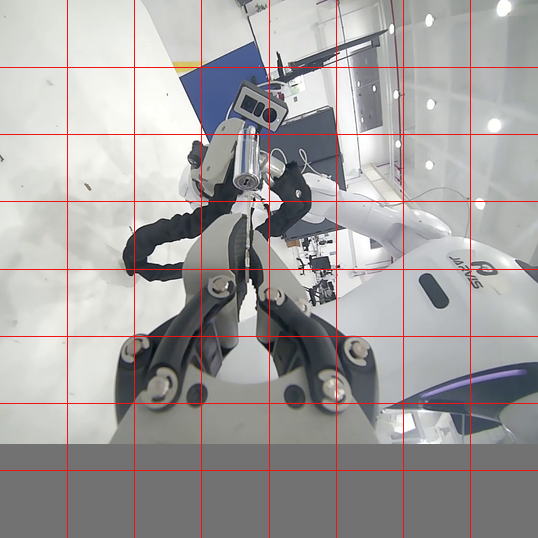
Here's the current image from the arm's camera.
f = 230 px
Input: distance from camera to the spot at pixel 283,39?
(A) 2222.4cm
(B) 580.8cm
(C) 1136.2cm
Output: B
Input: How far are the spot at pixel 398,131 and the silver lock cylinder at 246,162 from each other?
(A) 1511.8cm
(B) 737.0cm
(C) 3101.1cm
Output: B
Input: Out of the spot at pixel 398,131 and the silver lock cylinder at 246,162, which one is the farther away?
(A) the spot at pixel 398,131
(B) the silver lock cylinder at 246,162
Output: A
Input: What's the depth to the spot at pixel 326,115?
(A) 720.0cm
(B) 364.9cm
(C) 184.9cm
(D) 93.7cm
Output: B
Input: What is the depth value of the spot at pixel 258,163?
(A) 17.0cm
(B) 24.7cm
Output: A
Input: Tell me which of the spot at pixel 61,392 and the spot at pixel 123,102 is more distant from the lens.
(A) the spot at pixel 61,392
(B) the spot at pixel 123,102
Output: B
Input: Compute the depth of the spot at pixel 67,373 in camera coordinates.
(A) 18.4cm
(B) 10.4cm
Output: A
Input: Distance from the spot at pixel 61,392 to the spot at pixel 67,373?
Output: 1.6cm
